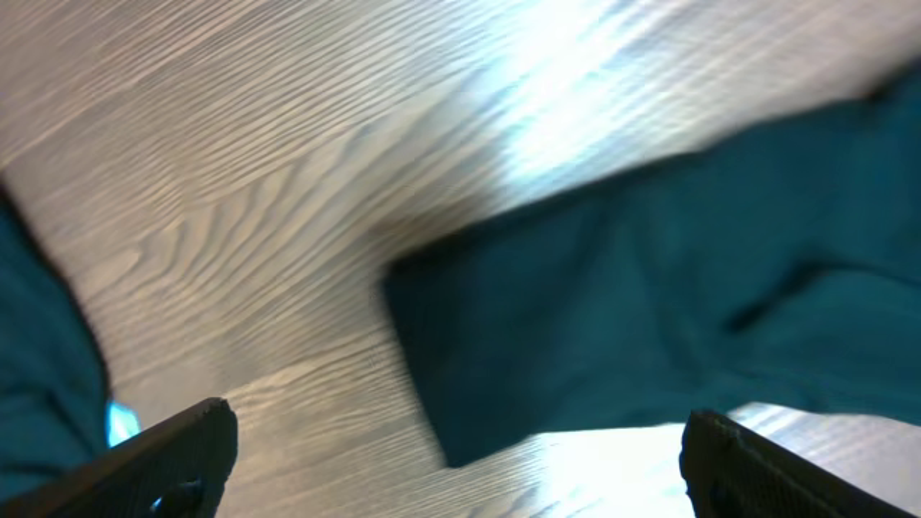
The forward offset of the black fabric seen at (701, 285) from the gripper's fingertips along the approach axis is 7.6 in.
Relative to my fingers, the black fabric seen at (701, 285) is on my right.
